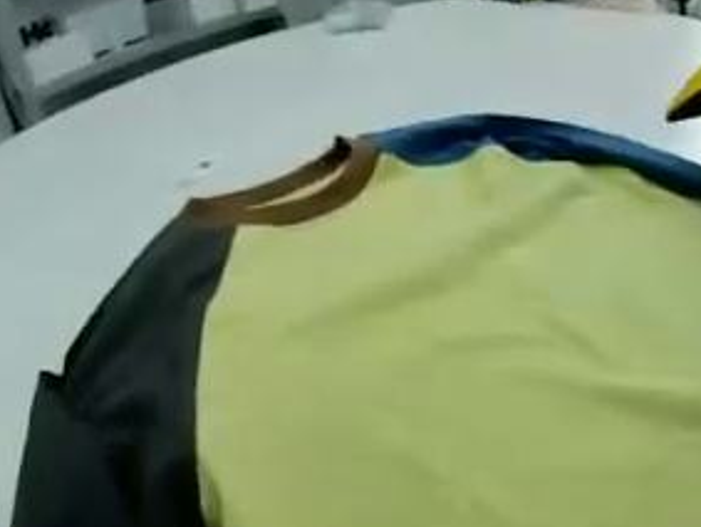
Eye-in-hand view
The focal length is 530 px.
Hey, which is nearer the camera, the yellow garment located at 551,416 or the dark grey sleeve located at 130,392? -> The yellow garment.
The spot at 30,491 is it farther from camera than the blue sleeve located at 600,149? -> No.
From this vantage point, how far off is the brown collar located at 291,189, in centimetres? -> 34.9 centimetres.
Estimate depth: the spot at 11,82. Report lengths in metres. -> 1.867 metres.
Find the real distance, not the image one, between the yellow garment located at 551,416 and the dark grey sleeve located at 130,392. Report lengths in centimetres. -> 17.3 centimetres.
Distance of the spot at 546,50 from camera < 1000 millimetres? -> Yes.
